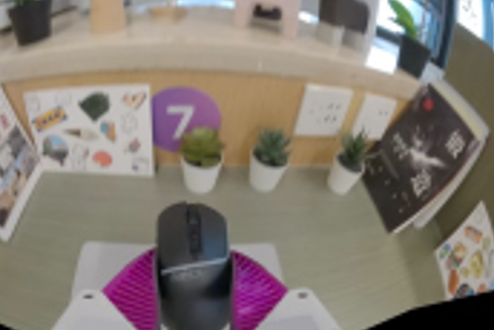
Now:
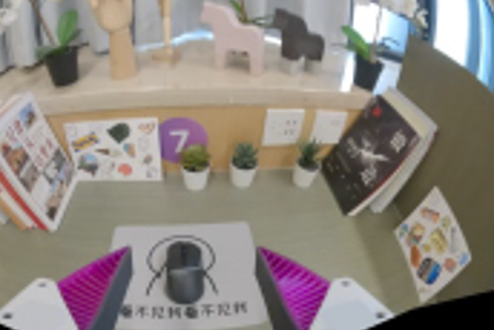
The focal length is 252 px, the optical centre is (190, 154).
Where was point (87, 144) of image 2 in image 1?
[52, 123]
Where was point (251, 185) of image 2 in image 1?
[275, 188]
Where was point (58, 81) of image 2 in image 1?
[23, 39]
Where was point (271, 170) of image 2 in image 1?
[301, 169]
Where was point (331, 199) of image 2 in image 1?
[373, 211]
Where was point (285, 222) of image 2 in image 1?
[322, 243]
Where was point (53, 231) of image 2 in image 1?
[5, 240]
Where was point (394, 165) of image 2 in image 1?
[452, 172]
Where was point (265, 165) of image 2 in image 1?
[296, 161]
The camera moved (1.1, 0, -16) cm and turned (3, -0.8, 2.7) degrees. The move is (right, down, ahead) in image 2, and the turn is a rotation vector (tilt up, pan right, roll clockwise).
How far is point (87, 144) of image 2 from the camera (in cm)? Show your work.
Same point in image 1: (52, 123)
Lens distortion: too large to triangulate
Depth ~ 51.6 cm
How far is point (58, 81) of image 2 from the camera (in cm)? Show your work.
Same point in image 1: (23, 39)
Lens distortion: too large to triangulate
Depth ~ 48.4 cm
